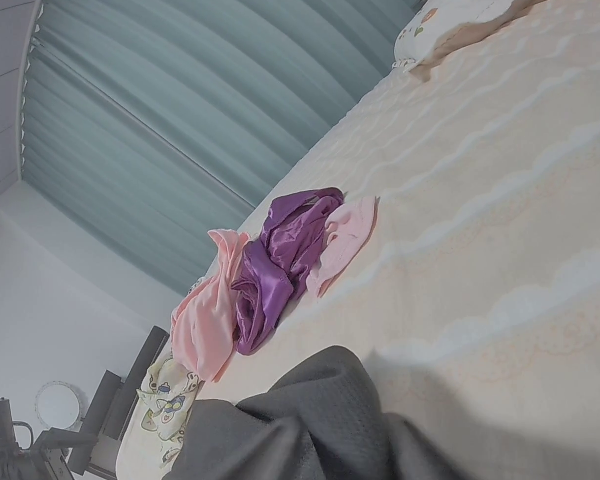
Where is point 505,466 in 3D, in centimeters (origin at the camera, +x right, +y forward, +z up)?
(6.4, 4.4, -7.0)

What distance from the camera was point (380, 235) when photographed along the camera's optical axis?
199mm

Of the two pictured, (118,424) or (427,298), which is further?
(118,424)

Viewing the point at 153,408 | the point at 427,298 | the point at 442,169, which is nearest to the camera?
the point at 427,298

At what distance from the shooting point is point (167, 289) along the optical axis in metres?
2.72

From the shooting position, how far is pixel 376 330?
0.14 m

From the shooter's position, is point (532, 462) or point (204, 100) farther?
point (204, 100)

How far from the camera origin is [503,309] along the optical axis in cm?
8.2

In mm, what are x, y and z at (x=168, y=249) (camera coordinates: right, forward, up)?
(-1269, 2356, -58)

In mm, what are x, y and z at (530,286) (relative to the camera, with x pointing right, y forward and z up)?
(94, 78, -15)

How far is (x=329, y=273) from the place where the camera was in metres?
0.22

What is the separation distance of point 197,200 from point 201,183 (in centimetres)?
15.6

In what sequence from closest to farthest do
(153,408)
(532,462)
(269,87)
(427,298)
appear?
(532,462) → (427,298) → (153,408) → (269,87)

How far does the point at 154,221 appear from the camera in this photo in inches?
85.61

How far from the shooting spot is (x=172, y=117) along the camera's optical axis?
157.9 cm

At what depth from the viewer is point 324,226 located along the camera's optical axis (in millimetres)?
270

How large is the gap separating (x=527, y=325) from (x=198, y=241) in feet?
7.76

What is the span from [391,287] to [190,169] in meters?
1.93

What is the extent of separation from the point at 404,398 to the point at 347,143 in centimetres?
54.3

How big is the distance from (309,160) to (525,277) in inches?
35.19

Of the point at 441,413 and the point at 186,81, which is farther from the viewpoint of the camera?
the point at 186,81

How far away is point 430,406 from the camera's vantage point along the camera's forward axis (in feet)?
0.27

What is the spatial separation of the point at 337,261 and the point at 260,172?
5.200ft
